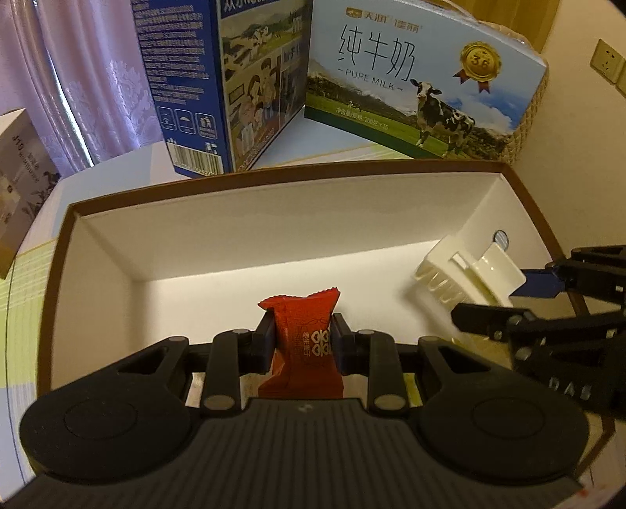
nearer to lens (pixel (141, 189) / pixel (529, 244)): pixel (141, 189)
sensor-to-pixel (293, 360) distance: 134 mm
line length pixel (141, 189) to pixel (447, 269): 192 mm
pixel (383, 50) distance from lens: 269 mm
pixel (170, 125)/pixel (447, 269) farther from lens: pixel (170, 125)
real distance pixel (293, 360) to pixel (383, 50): 325 mm
